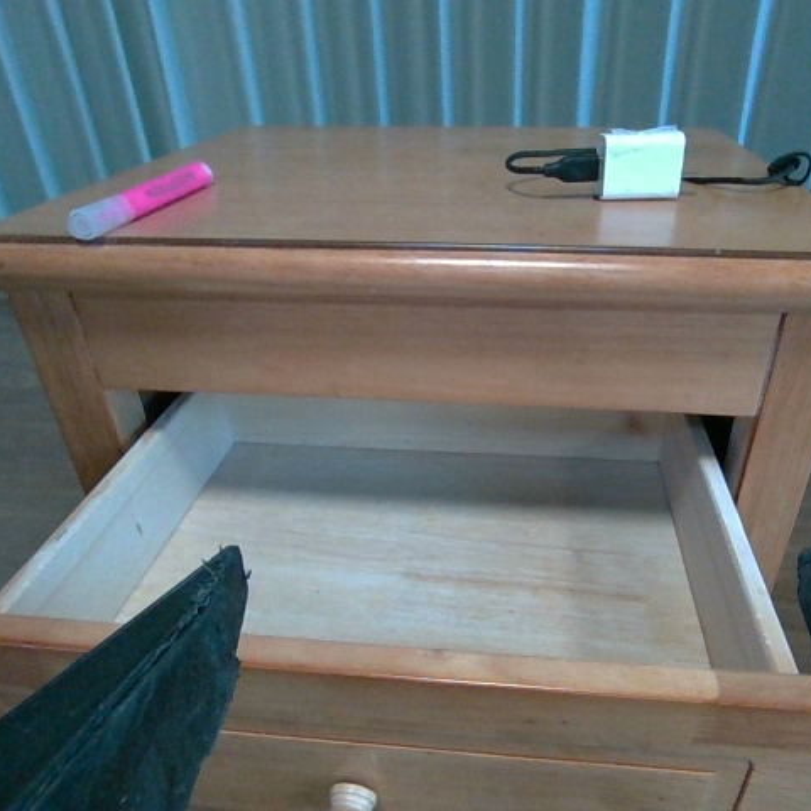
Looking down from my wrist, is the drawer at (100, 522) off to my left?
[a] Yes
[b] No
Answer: a
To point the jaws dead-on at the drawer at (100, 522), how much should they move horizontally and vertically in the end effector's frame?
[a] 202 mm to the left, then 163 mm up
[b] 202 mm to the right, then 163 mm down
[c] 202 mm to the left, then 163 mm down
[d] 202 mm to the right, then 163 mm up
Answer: c
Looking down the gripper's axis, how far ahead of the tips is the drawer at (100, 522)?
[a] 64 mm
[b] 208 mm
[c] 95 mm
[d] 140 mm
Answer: b
